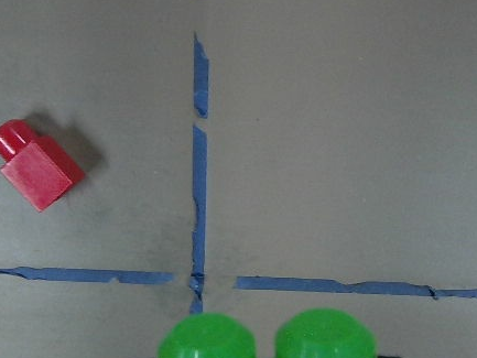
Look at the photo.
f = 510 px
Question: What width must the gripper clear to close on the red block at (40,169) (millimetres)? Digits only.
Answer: 38

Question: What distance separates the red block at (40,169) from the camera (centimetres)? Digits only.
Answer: 32.7

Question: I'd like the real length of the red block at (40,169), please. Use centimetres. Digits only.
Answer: 5.9

